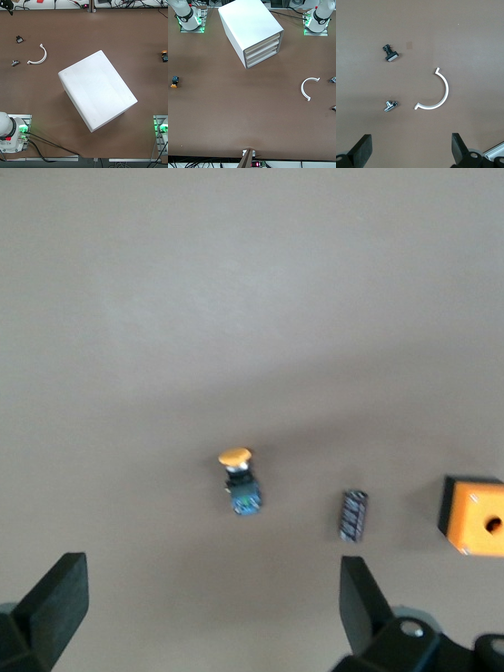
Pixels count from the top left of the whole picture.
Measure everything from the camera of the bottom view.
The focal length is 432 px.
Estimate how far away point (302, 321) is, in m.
0.524
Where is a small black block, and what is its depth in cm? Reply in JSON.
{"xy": [355, 515], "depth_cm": 54.1}
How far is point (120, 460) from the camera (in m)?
0.559
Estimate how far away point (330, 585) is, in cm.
58.9
